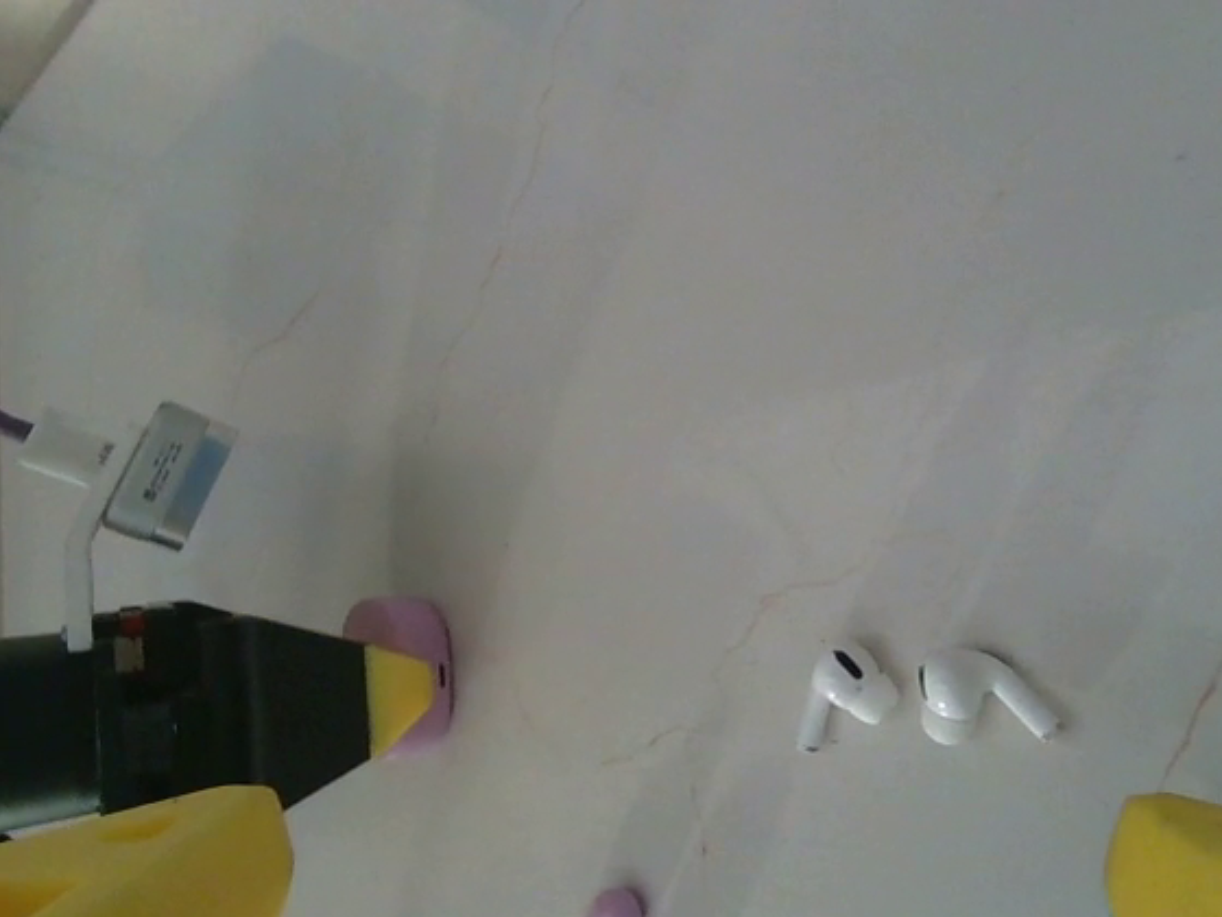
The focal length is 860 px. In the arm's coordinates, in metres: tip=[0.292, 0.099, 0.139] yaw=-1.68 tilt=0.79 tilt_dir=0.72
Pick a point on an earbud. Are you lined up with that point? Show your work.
Earbud: at (959, 677)
Spot straight below the gripper: (1018, 693)
Gap right in the picture ≈ -0.012 m
Gap up in the picture ≈ 0.003 m
Picture right, in the arm's axes = (cos(yaw), sin(yaw)) = (cos(-1.68), sin(-1.68)) = (-0.109, -0.994)
Picture up, in the arm's axes = (-sin(yaw), cos(yaw)) = (0.994, -0.109)
Move = gap right × picture right + gap up × picture up = -0.012 × (-0.109, -0.994) + 0.003 × (0.994, -0.109) = (0.004, 0.012) m
Target = tip + move = (0.292, 0.099) + (0.004, 0.012) = (0.296, 0.111) m
Length of the move = √(0.004² + 0.012²) = 0.013 m
Lined up (within 0.02 m)? 0.013 < 0.02, so yes
